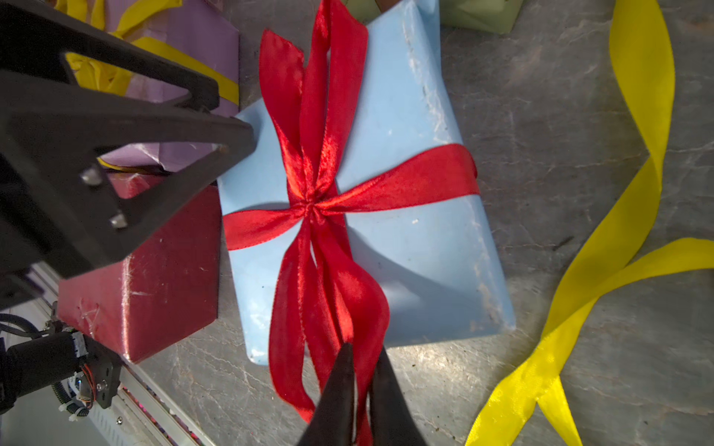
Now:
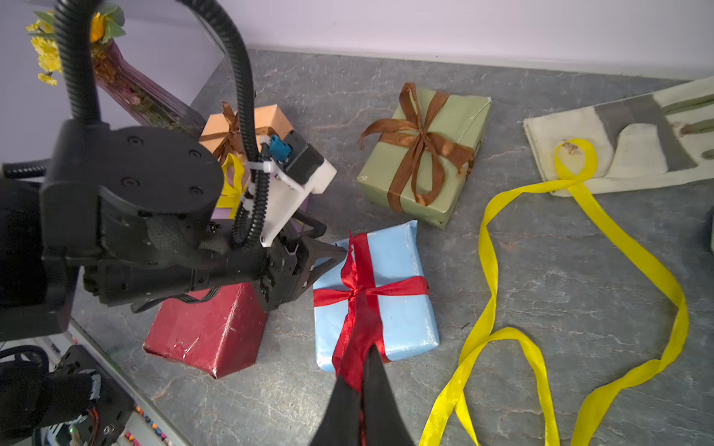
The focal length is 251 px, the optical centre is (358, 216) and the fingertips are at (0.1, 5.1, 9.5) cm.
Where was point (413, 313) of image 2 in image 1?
[438, 249]
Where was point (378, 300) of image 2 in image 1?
[348, 225]
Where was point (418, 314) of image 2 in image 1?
[451, 252]
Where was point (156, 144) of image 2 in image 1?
out of view
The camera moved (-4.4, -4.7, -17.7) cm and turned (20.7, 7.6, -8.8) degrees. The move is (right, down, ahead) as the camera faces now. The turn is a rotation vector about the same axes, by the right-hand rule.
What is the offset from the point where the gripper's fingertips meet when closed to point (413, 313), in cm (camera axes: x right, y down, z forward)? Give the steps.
Same point in image 1: (438, 249)
Lens distortion: small, but non-square pixels can throw off triangulation
Estimated depth ≈ 26.2 cm
Right of the camera ≈ 5.7 cm
Down from the camera ≈ 9.5 cm
From the fingertips = (right, down, depth) - fingertips = (5.7, 9.5, 26.2) - (0.1, 5.1, 9.5) = (5.6, 4.4, 16.7) cm
Would the fingertips close on that exact spot? no
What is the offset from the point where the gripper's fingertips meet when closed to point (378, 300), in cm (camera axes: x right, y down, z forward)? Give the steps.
Same point in image 1: (348, 225)
Lens distortion: small
Corrected for the turn = (348, 225) rotated by (-20.7, -7.6, 8.8) degrees = (303, 317)
Disparity in x = 303 - 378 = -75 px
Pixels from centre = 303 - 358 = -55 px
Depth = (focal length * move right - pixels from centre * move ahead) / disparity = (251 * (-4.4) - (-55) * (-17.7)) / (-75) = (-1104.4 - 973.5) / (-75) = -2077.9 / (-75) = 27.7 cm
Right of the camera ≈ 2.2 cm
Down from the camera ≈ 8.6 cm
From the fingertips = (right, down, depth) - fingertips = (2.2, 8.6, 27.7) - (0.1, 5.1, 9.5) = (2.1, 3.5, 18.2) cm
Would the fingertips close on that exact spot? no
